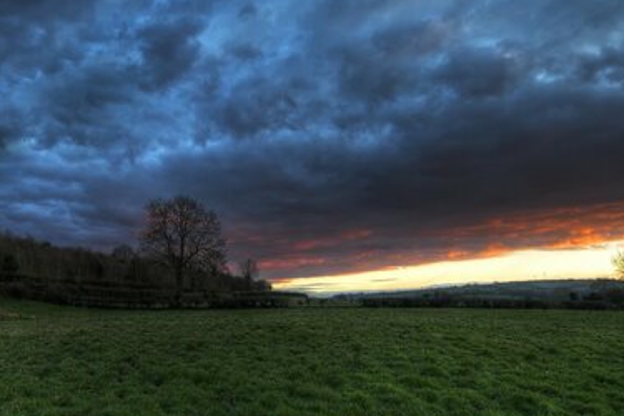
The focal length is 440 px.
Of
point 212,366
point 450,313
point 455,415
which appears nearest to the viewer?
point 455,415

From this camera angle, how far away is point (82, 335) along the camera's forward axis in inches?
872

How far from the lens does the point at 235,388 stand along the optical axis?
1316cm

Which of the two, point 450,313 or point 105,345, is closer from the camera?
point 105,345

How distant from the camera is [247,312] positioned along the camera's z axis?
51.4 meters

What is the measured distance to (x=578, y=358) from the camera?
21132mm

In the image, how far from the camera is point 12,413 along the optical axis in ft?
31.5

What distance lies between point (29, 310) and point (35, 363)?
35.6 meters

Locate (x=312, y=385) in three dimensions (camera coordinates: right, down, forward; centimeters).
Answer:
(-10, 556, 1381)

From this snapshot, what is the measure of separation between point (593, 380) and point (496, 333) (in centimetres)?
1116

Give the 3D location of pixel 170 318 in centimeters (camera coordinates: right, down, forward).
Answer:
(-1294, 1008, 3834)

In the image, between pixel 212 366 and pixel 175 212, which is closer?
pixel 212 366

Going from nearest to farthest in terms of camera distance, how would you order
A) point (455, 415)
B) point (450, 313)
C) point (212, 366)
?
point (455, 415)
point (212, 366)
point (450, 313)

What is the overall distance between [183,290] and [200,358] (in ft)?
198

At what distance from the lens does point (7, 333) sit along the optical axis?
2174 centimetres

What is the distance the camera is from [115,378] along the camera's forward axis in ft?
44.3

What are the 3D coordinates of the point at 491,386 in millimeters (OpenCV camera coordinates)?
(5715, 5881, 15269)

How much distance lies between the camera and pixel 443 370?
16742mm

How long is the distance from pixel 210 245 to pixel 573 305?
2119 inches

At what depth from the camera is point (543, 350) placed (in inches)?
893

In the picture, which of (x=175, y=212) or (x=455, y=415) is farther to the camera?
(x=175, y=212)

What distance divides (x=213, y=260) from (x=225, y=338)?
52860mm

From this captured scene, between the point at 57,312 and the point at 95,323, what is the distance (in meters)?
18.8
